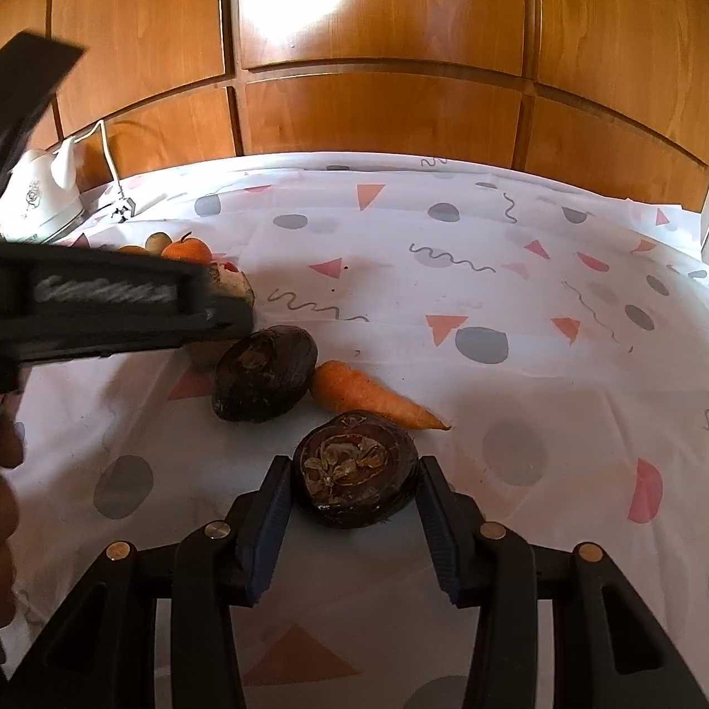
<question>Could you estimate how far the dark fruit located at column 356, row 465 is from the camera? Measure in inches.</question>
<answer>4 in.</answer>
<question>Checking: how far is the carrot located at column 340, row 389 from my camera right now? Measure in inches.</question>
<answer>5 in.</answer>
